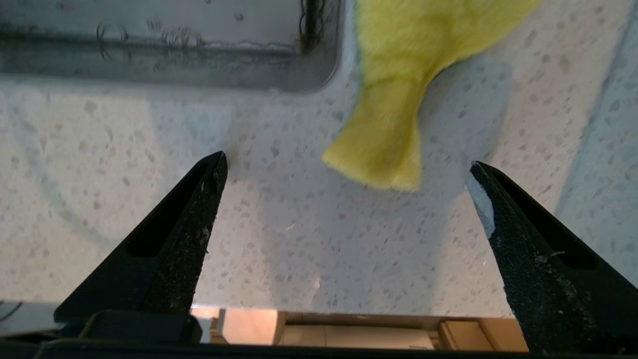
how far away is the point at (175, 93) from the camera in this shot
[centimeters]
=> 12.0
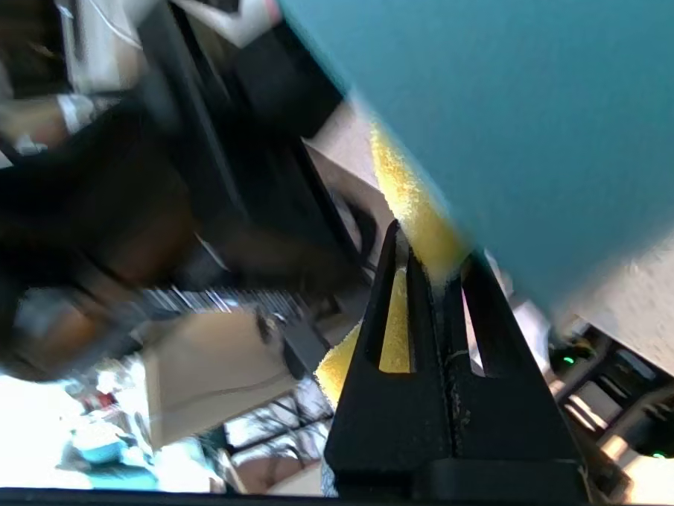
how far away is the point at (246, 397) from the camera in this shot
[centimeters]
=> 191.1
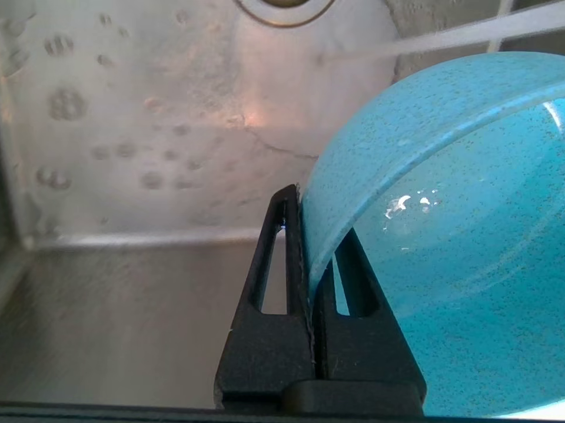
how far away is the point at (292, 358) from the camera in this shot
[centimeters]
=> 7.5
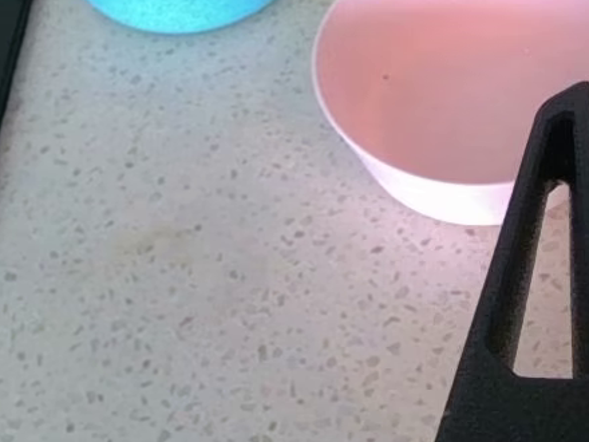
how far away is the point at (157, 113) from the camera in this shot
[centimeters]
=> 38.5
